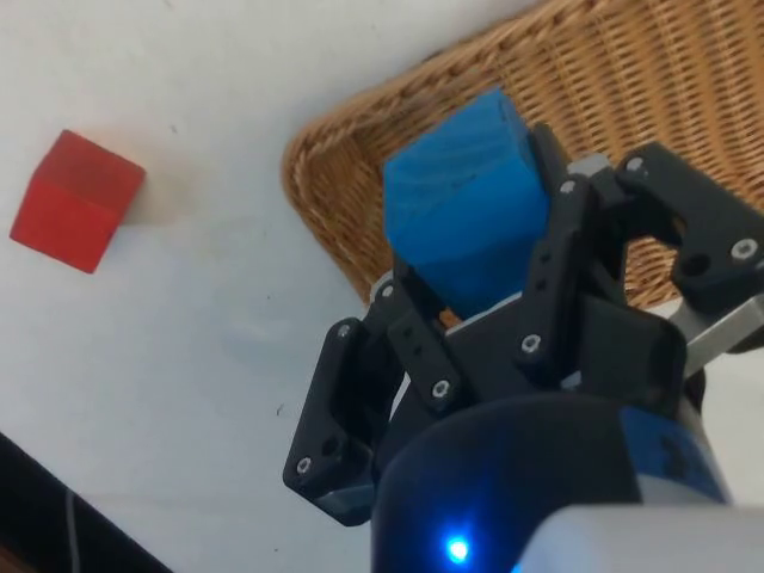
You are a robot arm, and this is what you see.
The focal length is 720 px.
How far off is the red block from whoever took this picture in mm?
=> 385 mm
Compute the real length of the red block. Answer in mm.
=> 67 mm
